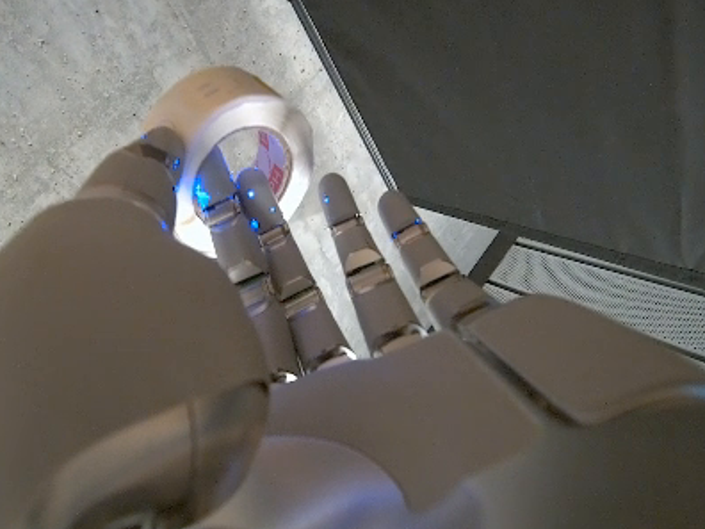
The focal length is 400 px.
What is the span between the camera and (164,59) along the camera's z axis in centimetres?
75.2

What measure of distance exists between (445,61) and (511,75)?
11.3 centimetres

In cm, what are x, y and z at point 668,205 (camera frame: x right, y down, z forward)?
(42.7, -7.4, 64.0)

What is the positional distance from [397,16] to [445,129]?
0.216 m

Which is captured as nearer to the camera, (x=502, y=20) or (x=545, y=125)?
(x=502, y=20)

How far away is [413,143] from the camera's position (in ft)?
3.026

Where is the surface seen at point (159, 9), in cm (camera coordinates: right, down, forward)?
(-37.7, -45.7, 72.3)

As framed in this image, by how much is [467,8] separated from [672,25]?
235 mm

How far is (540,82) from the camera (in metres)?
0.622

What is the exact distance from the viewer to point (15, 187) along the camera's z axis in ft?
2.124

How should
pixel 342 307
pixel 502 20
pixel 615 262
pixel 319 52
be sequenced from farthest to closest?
pixel 342 307
pixel 319 52
pixel 615 262
pixel 502 20

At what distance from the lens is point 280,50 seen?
2.975 feet

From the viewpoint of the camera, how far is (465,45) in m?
0.654

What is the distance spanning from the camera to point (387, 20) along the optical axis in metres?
0.716

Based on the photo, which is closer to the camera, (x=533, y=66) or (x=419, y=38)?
(x=533, y=66)

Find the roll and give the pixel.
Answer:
(237, 141)

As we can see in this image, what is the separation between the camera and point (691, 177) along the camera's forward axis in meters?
0.590

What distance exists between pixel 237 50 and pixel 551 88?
604mm
